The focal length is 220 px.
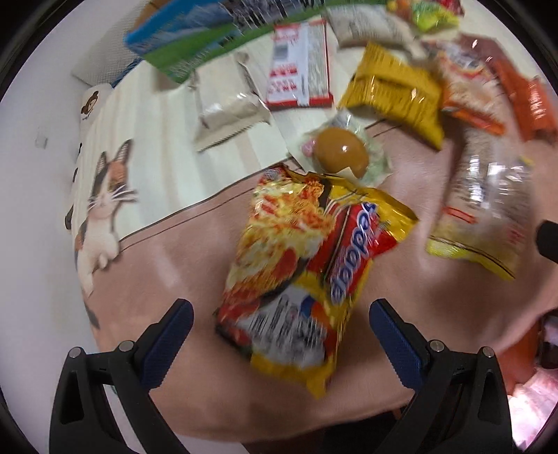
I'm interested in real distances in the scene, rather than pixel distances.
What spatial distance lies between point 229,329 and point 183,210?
11.5cm

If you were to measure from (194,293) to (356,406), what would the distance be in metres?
0.183

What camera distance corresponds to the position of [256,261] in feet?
0.494

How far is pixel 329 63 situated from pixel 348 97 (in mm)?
46

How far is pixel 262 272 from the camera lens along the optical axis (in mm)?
148

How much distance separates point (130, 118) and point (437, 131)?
15.06 inches

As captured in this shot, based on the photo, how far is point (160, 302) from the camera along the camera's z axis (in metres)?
0.189

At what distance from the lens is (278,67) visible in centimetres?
15.7

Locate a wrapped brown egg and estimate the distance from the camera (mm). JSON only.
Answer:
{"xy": [341, 150], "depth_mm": 137}

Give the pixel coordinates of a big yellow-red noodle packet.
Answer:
(307, 268)

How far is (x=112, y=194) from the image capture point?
0.214 meters

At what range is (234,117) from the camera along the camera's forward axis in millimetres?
165

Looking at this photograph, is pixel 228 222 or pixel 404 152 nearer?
pixel 404 152

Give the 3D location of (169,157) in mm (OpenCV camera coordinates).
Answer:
(-119, -85, 195)

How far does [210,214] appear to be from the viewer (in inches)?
7.01

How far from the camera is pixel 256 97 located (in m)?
0.164

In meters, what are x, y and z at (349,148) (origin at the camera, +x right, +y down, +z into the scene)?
(0.048, -0.062, 0.135)

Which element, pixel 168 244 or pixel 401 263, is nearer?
pixel 401 263
